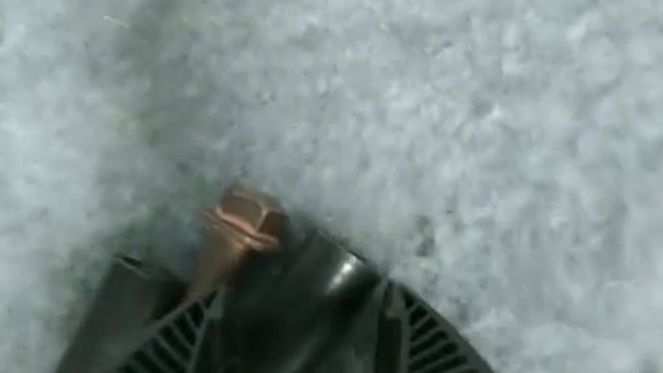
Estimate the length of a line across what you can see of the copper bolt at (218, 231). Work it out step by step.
Actual span: about 1.4 cm
Opposite edges: (205, 211), (239, 264)
Apparent span = sqrt((239 - 205)^2 + (264 - 211)^2) = 63 px
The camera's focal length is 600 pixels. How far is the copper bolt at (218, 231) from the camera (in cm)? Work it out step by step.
Distance = focal length * actual span / apparent span = 600 * 1.4 / 63 = 13.3 cm
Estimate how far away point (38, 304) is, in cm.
15.3
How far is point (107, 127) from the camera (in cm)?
15.8
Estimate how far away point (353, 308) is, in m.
0.118
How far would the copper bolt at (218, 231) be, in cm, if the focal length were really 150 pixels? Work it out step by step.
Distance = focal length * actual span / apparent span = 150 * 1.4 / 63 = 3.3 cm
